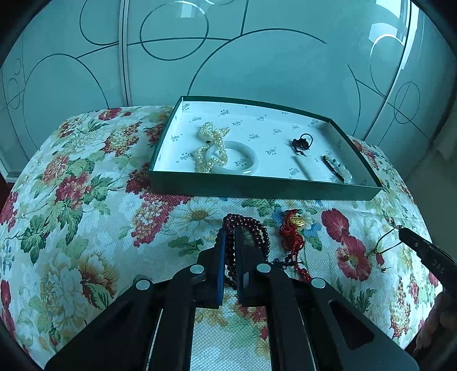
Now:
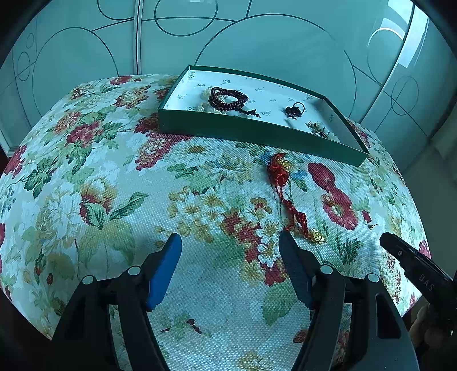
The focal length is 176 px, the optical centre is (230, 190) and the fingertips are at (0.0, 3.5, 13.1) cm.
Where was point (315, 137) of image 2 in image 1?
[330, 184]
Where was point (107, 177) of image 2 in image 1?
[104, 254]
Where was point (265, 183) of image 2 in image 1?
[278, 251]
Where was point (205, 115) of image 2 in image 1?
[205, 175]
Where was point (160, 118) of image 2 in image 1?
[153, 179]
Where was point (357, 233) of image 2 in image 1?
[371, 281]
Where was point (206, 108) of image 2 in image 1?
[205, 156]
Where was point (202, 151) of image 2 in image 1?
[204, 216]
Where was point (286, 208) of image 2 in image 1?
[301, 276]
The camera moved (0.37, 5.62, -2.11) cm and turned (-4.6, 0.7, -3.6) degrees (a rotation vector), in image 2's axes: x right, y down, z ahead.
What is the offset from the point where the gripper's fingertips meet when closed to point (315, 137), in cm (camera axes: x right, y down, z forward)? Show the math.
Match in image 1: (330, 184)
Lens distortion: too large to triangulate
Depth by eye: about 20.5 cm
Right of the camera: about 11.2 cm
Down from the camera: about -7.1 cm
From the fingertips = (right, down, depth) - fingertips = (11.2, -7.1, 20.5) - (0.0, 3.5, 13.1) = (11.2, -10.6, 7.4) cm
Between the fingers? no
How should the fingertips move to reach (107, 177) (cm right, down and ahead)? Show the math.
Match in image 1: (104, 254)
Lens distortion: too large to triangulate
Depth by eye: about 15.1 cm
Right of the camera: about -12.9 cm
Down from the camera: about -1.4 cm
From the fingertips = (right, down, depth) - fingertips = (-12.9, -1.4, 15.1) - (0.0, 3.5, 13.1) = (-12.9, -4.9, 2.0) cm
Between the fingers? no
